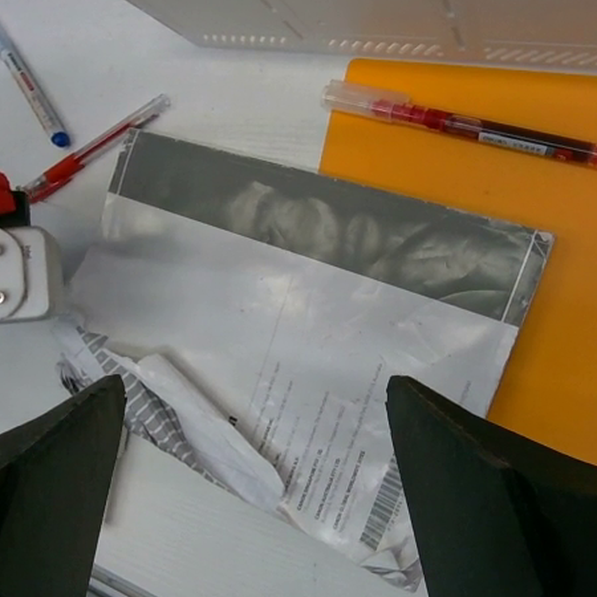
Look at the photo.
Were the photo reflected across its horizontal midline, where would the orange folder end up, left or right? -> right
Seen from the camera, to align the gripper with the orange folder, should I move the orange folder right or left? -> left
